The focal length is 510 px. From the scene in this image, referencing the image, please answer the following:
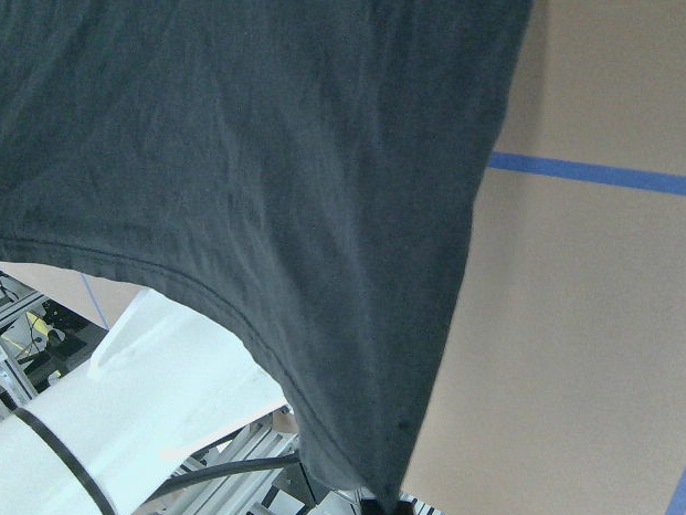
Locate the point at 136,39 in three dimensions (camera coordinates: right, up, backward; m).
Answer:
(-0.146, 0.154, -0.358)

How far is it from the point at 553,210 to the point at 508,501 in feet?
0.976

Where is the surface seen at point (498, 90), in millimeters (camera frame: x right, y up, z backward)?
(78, 84, -255)

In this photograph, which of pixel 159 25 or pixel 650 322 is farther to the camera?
pixel 159 25

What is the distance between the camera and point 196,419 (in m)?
0.386

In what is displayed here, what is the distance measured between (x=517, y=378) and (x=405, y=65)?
0.772 feet

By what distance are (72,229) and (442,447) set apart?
0.367 m

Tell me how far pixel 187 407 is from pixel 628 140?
336mm

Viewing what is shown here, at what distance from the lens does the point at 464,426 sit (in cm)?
43.5

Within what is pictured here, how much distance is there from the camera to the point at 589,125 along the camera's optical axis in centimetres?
25.2

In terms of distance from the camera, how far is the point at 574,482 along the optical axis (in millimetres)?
392

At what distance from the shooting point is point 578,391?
1.129 feet

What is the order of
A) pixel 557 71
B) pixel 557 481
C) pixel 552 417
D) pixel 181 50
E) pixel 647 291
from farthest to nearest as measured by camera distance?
pixel 557 481, pixel 552 417, pixel 181 50, pixel 647 291, pixel 557 71

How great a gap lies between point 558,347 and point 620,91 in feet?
0.553

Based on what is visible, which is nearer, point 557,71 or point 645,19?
point 645,19

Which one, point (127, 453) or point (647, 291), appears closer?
point (647, 291)

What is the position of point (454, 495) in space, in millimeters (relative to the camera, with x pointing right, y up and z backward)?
(109, -233, -501)

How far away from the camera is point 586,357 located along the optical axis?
1.070 ft

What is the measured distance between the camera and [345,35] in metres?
0.268

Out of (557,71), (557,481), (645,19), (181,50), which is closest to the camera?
(645,19)

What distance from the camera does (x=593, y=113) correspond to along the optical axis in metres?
0.248

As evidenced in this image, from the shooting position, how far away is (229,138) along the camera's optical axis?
13.07 inches

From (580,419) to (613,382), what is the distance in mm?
46
